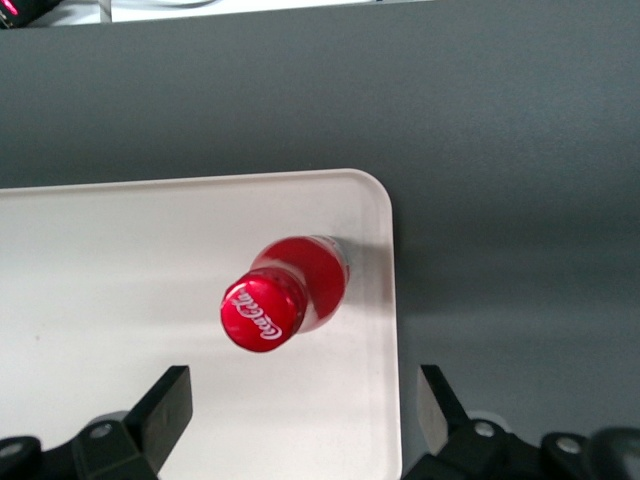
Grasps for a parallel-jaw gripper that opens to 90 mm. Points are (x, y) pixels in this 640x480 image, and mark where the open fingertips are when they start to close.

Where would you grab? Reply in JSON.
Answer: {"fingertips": [[237, 256], [312, 344]]}

